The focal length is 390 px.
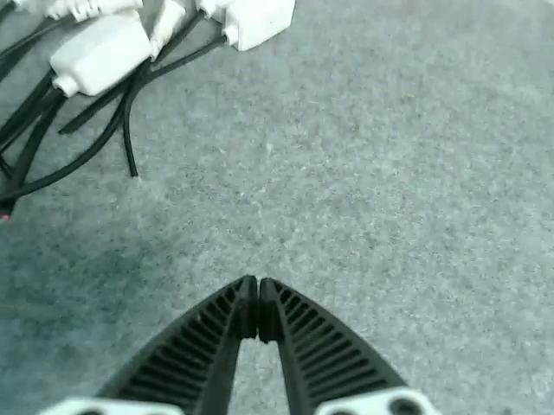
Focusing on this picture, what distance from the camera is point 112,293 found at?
0.612 feet

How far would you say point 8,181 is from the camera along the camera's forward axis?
0.19 metres

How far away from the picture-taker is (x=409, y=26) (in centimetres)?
30.5

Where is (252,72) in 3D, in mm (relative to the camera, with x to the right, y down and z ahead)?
(-22, -87, 251)

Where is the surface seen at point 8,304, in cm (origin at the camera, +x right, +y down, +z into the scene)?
(-12.5, 4.3, 17.5)

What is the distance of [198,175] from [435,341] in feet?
0.53

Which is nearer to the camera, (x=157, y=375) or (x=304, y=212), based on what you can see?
(x=157, y=375)

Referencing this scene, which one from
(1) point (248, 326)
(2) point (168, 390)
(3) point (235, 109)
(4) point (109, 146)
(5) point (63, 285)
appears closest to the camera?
(2) point (168, 390)

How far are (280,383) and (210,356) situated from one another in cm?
11.6

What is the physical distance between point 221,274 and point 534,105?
0.28 metres

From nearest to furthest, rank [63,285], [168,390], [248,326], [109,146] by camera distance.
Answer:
[168,390], [248,326], [63,285], [109,146]

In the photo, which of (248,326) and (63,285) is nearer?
(248,326)

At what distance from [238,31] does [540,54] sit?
266 millimetres

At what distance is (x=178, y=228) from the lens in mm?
204

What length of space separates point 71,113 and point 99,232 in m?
0.07

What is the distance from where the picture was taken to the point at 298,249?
0.22 meters

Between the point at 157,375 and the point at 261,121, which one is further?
the point at 261,121

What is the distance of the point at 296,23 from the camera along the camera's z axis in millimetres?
276

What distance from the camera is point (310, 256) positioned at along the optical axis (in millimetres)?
218

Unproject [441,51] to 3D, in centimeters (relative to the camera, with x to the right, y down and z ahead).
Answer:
(12.0, -12.2, 30.5)

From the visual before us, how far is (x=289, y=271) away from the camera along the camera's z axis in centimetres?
21.2

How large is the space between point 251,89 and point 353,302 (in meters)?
0.14

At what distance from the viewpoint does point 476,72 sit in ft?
1.00
